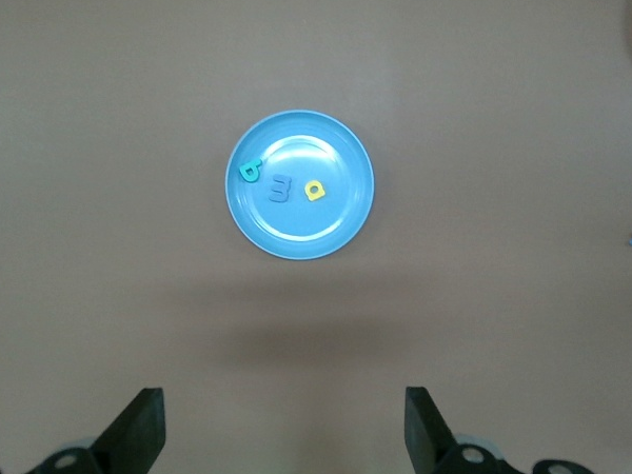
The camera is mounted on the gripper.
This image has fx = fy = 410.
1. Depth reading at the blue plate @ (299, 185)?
Approx. 22.1 inches
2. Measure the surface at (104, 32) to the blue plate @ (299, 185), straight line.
Approx. 12.9 inches
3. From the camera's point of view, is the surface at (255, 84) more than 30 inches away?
No
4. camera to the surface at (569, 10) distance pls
Approx. 21.4 inches
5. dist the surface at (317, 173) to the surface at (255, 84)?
Approx. 5.7 inches
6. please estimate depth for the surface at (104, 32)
Approx. 21.2 inches
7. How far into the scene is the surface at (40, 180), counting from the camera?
Approx. 22.1 inches
